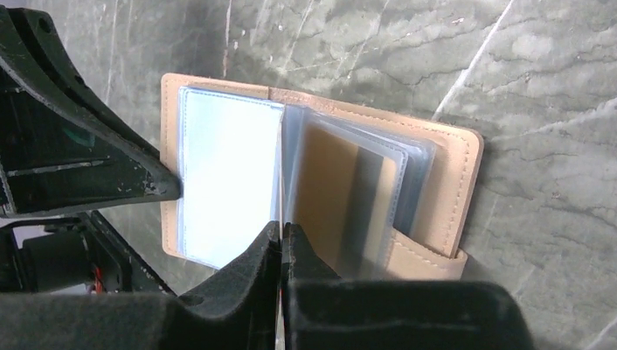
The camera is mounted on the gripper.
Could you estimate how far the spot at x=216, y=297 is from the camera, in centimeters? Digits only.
7.6

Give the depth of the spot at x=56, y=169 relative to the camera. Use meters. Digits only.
0.190

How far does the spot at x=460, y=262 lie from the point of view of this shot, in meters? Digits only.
0.127

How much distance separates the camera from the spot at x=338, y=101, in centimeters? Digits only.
15.8

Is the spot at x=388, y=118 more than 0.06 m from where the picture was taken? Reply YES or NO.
YES

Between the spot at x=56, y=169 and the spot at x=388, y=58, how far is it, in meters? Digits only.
0.170

